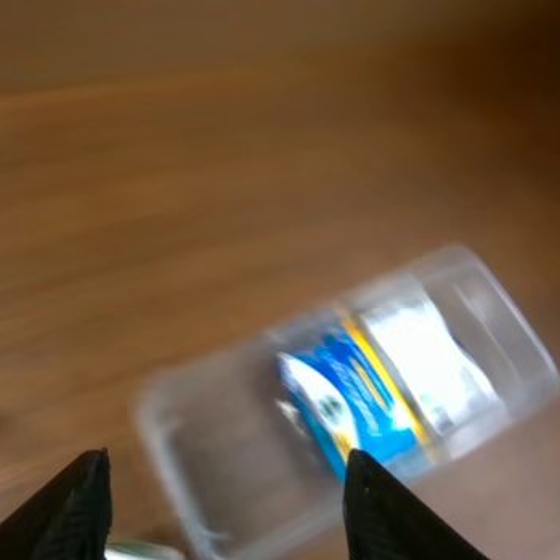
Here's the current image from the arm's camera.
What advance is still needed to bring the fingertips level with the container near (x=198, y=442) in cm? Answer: roughly 25.6 cm
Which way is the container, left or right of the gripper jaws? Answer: left
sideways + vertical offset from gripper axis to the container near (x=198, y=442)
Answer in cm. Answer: left: 2.7 cm and down: 22.5 cm
